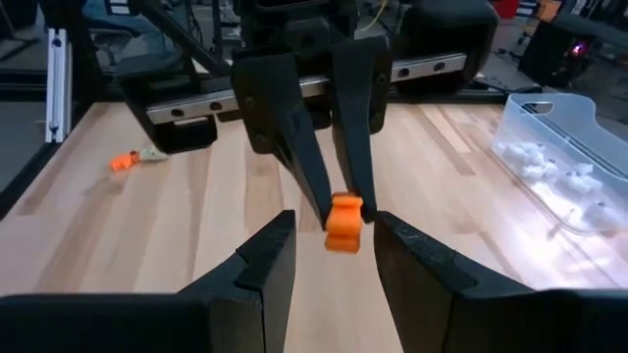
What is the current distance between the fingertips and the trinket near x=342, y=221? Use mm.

4

